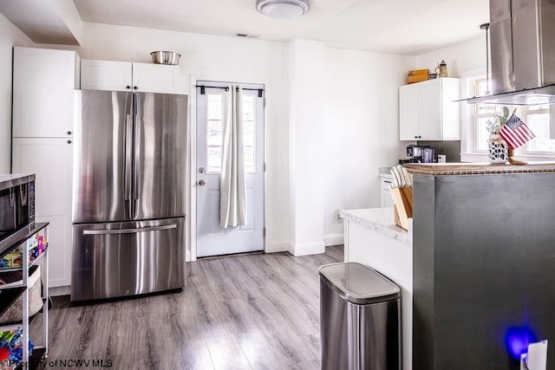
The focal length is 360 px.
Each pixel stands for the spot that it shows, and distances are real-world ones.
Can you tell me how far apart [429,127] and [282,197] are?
2.26 m

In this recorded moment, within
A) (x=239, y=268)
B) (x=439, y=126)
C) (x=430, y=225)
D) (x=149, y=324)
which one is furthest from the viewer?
(x=439, y=126)

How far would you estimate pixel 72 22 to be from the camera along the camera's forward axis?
3.36 meters

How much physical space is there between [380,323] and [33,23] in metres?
3.58

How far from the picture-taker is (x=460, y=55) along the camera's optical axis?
4.84 m

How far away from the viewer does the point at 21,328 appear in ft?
6.50

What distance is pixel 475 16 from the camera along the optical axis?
3895 mm

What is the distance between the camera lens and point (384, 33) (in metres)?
4.45

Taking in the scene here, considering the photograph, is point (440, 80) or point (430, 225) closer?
point (430, 225)

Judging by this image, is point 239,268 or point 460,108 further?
point 460,108

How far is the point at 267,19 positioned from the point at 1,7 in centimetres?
232

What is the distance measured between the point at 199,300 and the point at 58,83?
2.30m

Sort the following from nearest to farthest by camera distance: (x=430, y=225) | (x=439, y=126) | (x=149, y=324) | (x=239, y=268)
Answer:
(x=430, y=225)
(x=149, y=324)
(x=239, y=268)
(x=439, y=126)

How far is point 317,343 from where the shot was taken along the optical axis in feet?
8.02

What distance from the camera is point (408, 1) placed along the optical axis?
3.31 m

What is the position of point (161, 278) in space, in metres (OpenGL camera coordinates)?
(-1.08, -0.87, -3.31)

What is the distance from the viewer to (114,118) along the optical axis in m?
3.15

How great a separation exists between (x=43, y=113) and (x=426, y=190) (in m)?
3.19

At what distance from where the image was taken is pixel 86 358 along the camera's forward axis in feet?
7.38

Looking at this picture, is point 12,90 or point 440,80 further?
point 440,80

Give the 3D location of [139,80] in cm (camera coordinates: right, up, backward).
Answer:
(-142, 107, -365)

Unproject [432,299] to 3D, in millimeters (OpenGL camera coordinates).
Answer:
(657, -486, -1513)

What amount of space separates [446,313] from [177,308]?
2236mm
